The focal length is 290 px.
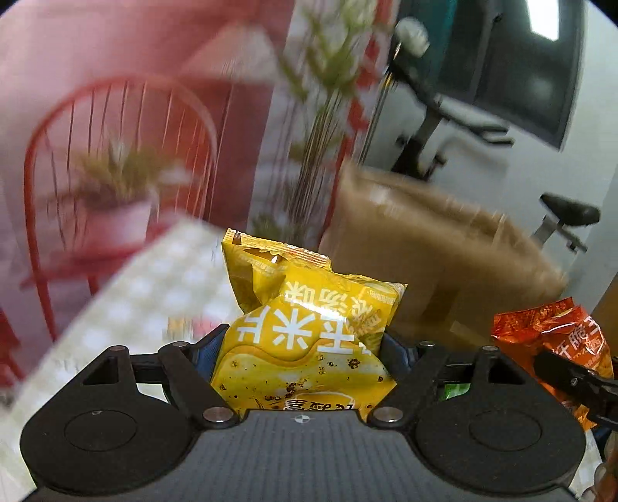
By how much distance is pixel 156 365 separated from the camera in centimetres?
8.3

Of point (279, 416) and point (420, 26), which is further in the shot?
point (420, 26)

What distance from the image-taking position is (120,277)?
400mm

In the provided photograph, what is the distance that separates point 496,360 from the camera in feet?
0.260

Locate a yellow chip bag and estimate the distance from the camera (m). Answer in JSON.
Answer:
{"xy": [309, 331], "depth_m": 0.113}

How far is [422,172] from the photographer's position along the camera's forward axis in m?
1.006

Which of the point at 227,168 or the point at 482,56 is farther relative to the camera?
the point at 482,56

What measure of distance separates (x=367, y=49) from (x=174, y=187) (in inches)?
24.58

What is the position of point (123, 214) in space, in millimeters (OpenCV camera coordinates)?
(-344, -90, 474)

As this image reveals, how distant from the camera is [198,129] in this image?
1.607 feet

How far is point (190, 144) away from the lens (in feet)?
1.630

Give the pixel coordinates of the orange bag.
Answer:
(552, 340)

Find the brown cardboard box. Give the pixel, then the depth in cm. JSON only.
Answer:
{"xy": [437, 262], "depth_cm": 24.2}

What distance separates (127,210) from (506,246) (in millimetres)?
667

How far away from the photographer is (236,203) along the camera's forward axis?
666 mm

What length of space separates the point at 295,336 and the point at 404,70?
1087mm

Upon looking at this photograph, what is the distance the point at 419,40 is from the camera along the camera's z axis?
3.353 feet

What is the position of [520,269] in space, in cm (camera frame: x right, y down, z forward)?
(21.2, 0.8, 22.4)

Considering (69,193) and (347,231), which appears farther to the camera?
(69,193)

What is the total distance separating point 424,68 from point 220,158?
49.90 inches
